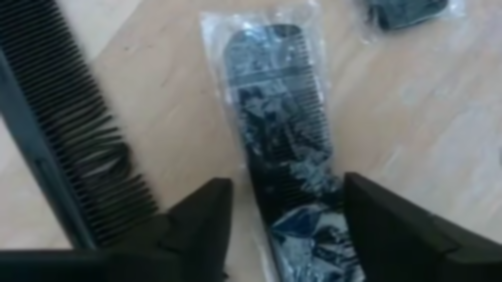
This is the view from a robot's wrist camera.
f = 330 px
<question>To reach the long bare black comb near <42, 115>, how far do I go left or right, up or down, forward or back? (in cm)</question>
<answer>left 7.2 centimetres / up 2.7 centimetres / back 0.8 centimetres</answer>
